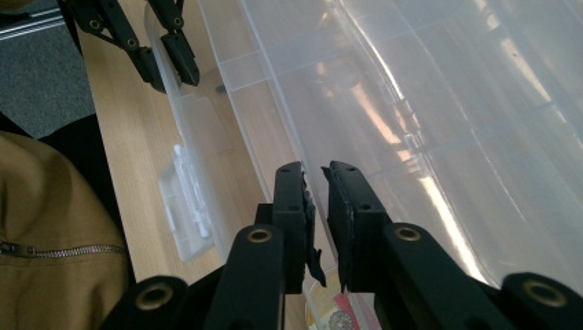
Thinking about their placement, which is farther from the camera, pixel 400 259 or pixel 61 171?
pixel 61 171

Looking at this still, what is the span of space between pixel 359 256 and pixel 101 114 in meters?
0.321

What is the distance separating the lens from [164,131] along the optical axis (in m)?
0.300

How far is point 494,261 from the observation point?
0.255 m

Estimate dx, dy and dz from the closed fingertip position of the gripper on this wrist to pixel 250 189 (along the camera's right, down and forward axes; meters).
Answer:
(-0.046, 0.016, 0.169)

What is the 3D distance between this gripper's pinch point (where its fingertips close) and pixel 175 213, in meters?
0.143

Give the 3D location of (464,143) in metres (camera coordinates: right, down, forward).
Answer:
(0.169, -0.021, 0.290)

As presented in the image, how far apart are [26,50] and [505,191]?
1447 mm

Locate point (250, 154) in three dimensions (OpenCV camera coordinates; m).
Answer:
(-0.039, -0.010, 0.292)

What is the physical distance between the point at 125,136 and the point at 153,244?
0.370 ft

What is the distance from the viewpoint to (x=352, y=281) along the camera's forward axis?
8.0 cm

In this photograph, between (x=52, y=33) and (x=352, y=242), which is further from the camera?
(x=52, y=33)

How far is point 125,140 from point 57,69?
103.3 cm

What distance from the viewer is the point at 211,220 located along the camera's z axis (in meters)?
0.170

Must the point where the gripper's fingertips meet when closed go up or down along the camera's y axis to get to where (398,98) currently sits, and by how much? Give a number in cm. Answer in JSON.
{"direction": "up", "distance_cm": 7.5}

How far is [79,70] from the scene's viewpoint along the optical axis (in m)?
1.034

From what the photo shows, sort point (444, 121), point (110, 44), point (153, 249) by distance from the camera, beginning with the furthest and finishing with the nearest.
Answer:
point (110, 44) → point (444, 121) → point (153, 249)

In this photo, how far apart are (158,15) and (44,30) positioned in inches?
48.90

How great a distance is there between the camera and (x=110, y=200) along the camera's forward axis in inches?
13.27

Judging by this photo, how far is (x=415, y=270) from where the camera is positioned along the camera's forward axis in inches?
2.29

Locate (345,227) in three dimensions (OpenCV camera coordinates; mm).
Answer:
(15, 17, 81)

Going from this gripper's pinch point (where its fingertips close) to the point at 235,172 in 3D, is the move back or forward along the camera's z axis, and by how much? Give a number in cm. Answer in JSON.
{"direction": "forward", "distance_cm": 17.4}

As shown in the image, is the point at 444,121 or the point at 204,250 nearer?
the point at 204,250

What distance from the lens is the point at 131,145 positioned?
295mm

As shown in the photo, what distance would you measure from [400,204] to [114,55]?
0.340m

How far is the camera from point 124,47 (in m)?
0.203

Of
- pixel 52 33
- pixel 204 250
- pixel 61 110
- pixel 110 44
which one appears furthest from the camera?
pixel 52 33
